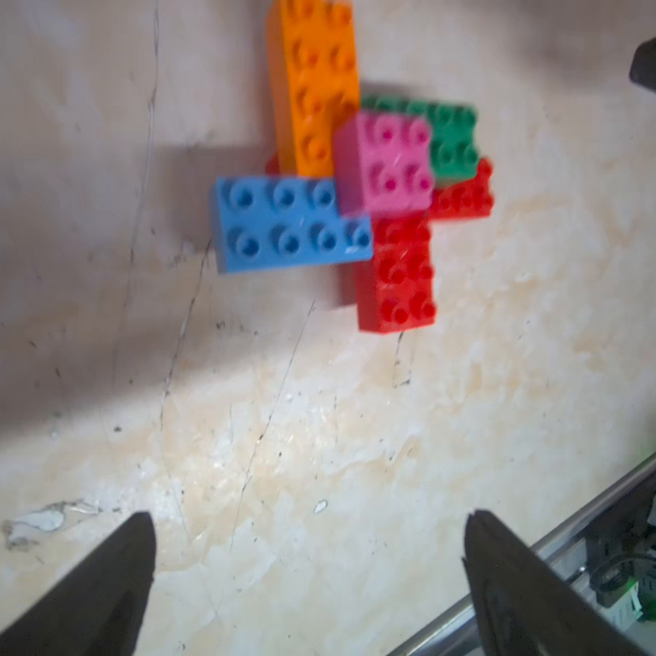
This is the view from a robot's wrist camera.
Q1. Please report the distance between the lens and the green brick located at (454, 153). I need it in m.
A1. 0.168 meters

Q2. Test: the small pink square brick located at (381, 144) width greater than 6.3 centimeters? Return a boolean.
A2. false

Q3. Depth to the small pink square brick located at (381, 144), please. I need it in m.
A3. 0.133 meters

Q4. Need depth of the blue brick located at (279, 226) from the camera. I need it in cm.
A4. 13.9 centimeters

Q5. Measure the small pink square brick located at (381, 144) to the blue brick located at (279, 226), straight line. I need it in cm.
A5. 4.6 centimeters

